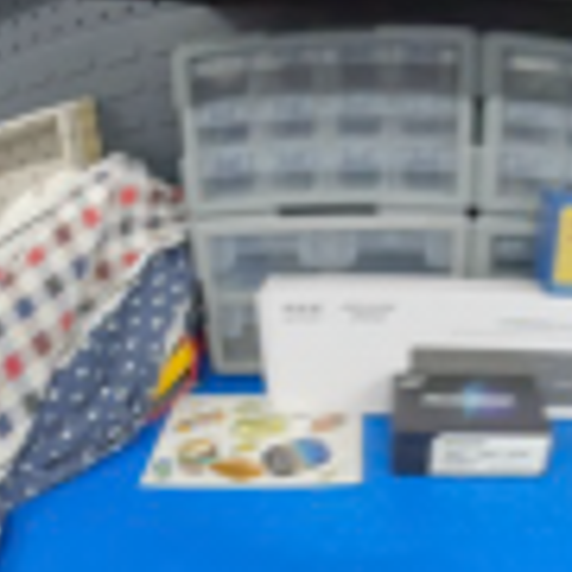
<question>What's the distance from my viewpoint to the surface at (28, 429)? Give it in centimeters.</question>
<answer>The distance from the camera to the surface at (28, 429) is 48.9 centimeters.</answer>
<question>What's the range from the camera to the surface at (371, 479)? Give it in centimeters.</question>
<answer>The depth of the surface at (371, 479) is 47.7 centimeters.</answer>
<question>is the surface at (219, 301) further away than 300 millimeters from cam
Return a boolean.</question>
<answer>True</answer>
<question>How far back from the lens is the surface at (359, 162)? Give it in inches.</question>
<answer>The camera is separated from the surface at (359, 162) by 21.4 inches.</answer>
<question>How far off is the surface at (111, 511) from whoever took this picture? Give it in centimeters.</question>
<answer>In this image, the depth of the surface at (111, 511) is roughly 47.1 centimeters.</answer>
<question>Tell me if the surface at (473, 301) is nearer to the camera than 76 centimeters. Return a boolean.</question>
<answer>True</answer>
